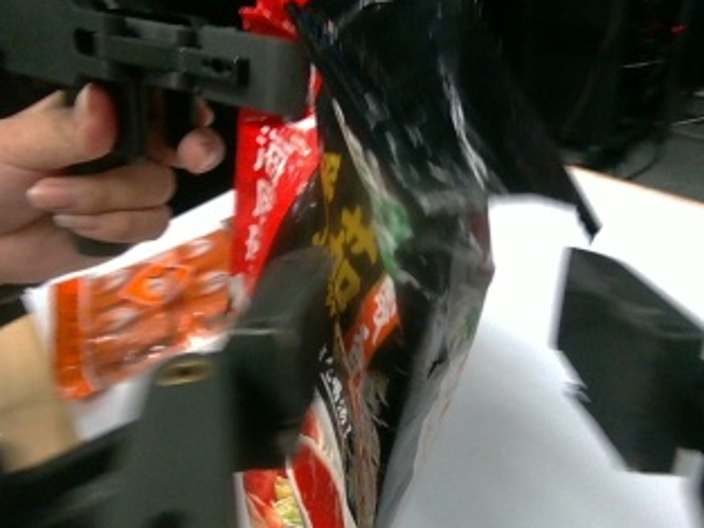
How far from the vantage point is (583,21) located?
4.303ft

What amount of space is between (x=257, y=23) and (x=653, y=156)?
1.88 meters

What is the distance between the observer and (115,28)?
0.16 meters

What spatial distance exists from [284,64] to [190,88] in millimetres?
38

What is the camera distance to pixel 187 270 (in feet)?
1.53

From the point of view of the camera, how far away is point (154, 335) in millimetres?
414

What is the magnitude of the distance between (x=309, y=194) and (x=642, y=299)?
0.10 meters

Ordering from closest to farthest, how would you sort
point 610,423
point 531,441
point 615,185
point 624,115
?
1. point 610,423
2. point 531,441
3. point 615,185
4. point 624,115

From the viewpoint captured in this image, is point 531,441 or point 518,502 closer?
point 518,502

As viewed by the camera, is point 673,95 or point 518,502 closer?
point 518,502

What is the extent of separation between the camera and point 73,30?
16.6 centimetres

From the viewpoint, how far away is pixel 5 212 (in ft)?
0.72

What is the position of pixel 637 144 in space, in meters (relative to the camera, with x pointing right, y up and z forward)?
(1.047, 0.438, 1.699)

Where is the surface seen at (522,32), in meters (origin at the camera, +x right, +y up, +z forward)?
(0.492, 0.668, 1.361)

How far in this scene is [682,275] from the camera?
1.170 feet

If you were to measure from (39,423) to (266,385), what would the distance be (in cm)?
42.2

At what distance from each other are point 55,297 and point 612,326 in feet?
1.65

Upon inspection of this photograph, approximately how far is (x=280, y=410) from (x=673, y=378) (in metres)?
0.06

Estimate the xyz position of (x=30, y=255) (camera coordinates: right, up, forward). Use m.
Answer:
(-0.149, 0.004, 0.240)

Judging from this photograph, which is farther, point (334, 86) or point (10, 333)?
point (10, 333)

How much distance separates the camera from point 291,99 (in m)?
0.16

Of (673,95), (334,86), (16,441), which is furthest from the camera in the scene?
(673,95)

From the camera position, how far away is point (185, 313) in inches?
16.80
